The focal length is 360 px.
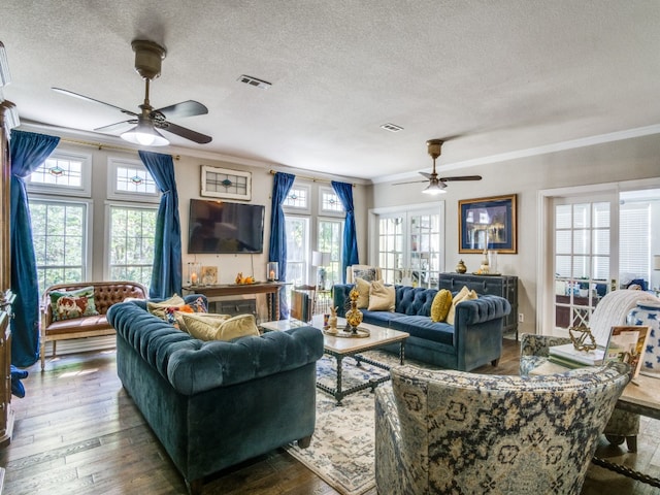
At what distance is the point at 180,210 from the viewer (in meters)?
5.45

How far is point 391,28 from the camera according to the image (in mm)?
2344

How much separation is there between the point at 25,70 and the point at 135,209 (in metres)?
2.36

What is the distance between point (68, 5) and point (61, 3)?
0.03 metres

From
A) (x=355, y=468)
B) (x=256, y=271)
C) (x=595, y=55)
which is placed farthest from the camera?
(x=256, y=271)

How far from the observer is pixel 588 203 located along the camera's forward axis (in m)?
4.80

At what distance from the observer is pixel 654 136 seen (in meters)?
4.19

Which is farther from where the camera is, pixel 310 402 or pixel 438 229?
pixel 438 229

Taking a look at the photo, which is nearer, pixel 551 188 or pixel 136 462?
pixel 136 462

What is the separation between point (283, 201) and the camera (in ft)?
21.1

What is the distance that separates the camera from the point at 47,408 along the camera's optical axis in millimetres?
2990

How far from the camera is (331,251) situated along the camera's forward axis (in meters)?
7.37

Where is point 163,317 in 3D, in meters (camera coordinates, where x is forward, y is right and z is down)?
(3.02, -1.38, 0.58)

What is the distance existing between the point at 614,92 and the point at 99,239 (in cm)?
596

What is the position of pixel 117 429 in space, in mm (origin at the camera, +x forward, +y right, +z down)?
(2652, -1553, 1327)

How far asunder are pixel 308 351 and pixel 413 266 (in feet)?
16.5

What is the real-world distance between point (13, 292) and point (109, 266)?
40.6 inches

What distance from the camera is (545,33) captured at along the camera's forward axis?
7.80 ft

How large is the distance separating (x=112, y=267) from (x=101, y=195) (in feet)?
3.21

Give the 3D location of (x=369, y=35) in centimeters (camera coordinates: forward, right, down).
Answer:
(243, 26, -141)

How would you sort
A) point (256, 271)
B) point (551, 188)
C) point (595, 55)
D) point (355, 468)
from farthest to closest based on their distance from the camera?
1. point (256, 271)
2. point (551, 188)
3. point (595, 55)
4. point (355, 468)

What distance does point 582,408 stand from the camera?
4.07 feet

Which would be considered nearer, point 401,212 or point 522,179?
point 522,179
